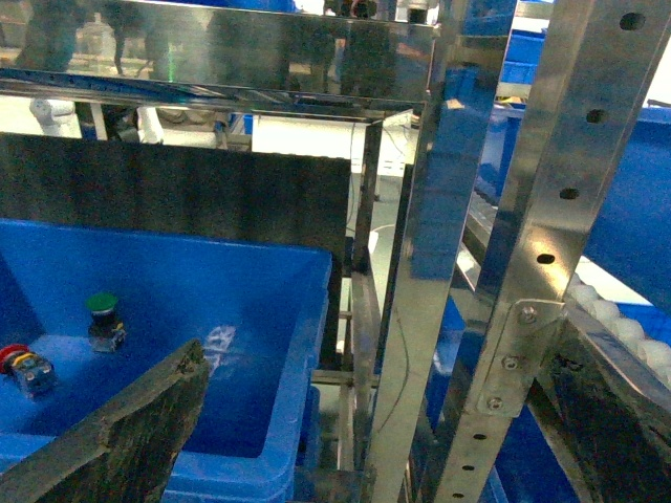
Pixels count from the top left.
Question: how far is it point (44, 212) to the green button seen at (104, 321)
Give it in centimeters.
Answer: 16.2

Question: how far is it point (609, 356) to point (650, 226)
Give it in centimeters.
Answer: 22.4

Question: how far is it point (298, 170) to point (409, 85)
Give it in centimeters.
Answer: 30.3

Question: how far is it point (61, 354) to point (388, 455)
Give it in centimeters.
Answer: 45.4

